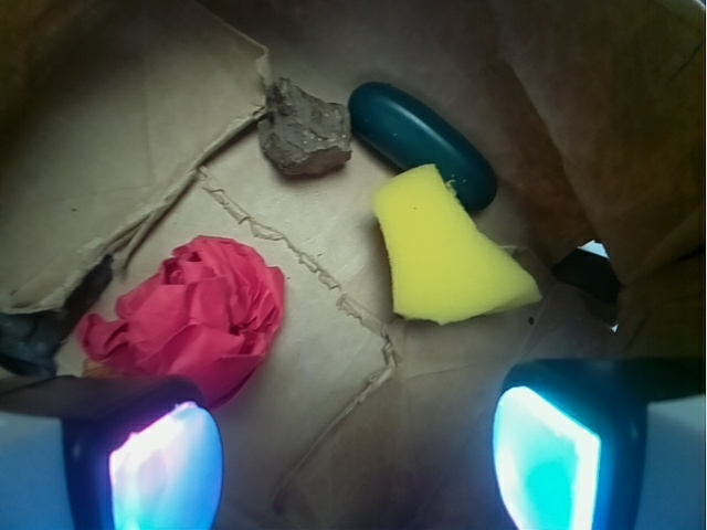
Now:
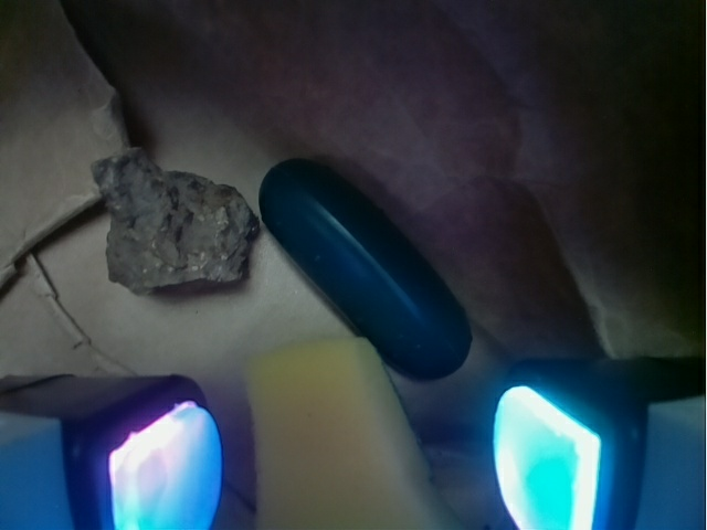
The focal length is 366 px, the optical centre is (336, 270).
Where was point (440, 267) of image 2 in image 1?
[468, 138]
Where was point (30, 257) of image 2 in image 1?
[202, 168]
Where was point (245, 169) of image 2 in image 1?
[332, 98]
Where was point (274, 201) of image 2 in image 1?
[361, 107]
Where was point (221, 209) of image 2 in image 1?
[336, 110]
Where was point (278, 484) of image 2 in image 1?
[406, 248]
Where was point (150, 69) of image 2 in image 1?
[260, 42]
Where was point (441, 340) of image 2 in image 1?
[478, 176]
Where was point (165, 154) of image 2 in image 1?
hidden
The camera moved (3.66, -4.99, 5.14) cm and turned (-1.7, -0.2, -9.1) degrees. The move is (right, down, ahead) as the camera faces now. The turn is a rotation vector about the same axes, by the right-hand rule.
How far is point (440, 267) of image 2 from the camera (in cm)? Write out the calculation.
Same point in image 1: (468, 138)
Lens distortion: small
With the camera's turn undone = (468, 138) rotated by (1.7, 0.2, 9.1) degrees = (491, 148)
Parallax in y = 148 - 267 = -119 px
Pixels from centre = 148 - 270 = -122 px
Depth = (focal length × move down - pixels from centre × move ahead) / parallax = (366 × (-4.99) - (-122) × 5.14) / (-119) = (-1826.34 - (-627.08)) / (-119) = -1199.26 / (-119) = 10.1 cm
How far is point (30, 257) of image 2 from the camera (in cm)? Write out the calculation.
Same point in image 1: (202, 168)
Lens distortion: too large to triangulate
Estimated depth ≈ 9.3 cm
